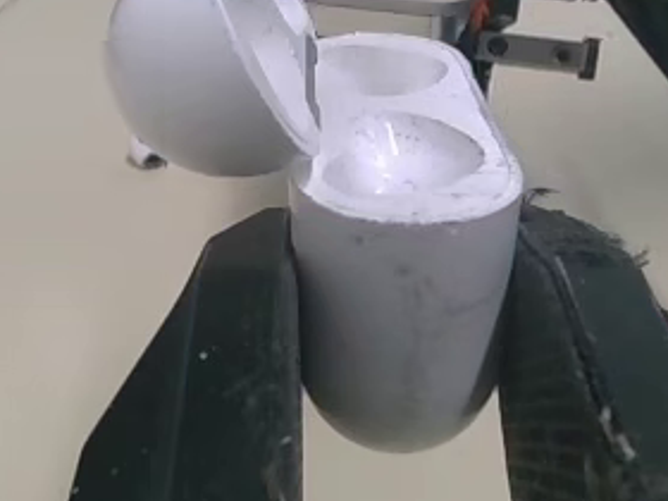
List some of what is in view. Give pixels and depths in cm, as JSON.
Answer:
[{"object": "white earbud case", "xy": [401, 275], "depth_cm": 7.7}]

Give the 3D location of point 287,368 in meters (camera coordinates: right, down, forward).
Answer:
(-0.004, 0.008, 0.071)

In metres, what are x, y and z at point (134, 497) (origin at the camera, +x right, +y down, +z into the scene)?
(-0.013, 0.016, 0.063)

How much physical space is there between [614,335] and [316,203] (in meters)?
0.03

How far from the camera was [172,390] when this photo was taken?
69mm

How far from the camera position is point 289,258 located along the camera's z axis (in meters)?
0.08

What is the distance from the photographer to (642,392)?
6.7 cm

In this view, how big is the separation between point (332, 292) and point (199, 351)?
1.4 cm

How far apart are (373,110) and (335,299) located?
0.02 m

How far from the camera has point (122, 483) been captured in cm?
6.4

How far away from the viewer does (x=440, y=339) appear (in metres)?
0.08

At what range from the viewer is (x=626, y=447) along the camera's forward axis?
0.06m

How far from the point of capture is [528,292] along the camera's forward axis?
8.0cm

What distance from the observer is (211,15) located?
0.264ft
